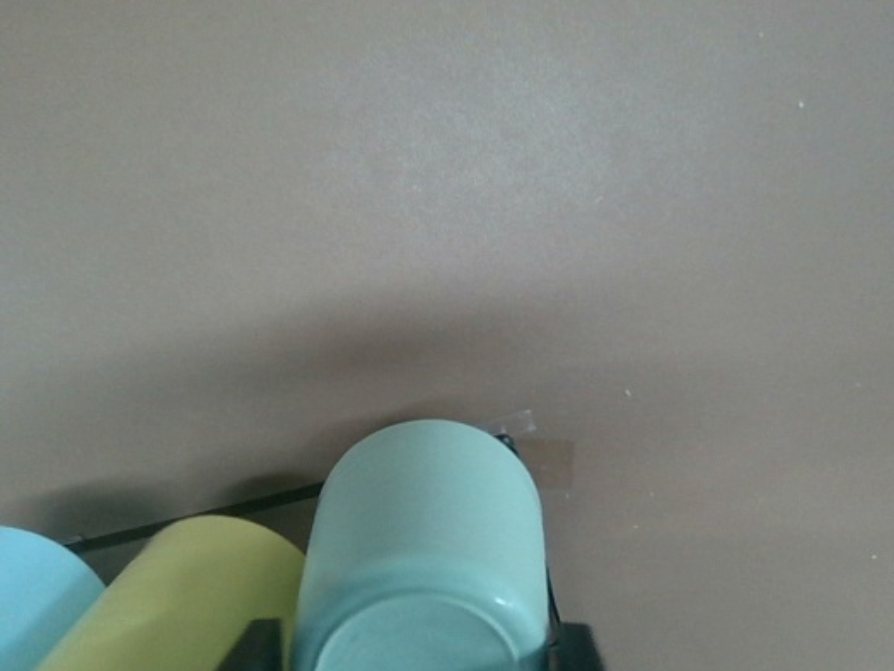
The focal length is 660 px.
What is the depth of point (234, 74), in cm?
25.3
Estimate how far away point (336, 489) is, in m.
0.189
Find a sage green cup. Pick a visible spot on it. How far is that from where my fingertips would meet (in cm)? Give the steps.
Where the fingertips would meet: at (424, 653), depth ≈ 16.4 cm
Sage green cup: at (423, 598), depth ≈ 13.6 cm
Forward = object depth − fingertip depth = 13.6 − 16.4 = -2.8 cm
Right of the fingertips ≈ 0.2 cm
Down from the fingertips ≈ -2.1 cm
Distance = √(forward² + right² + down²) = √((-2.8)² + 0.2² + (-2.1)²) = 3.5 cm
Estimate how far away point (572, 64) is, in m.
0.259
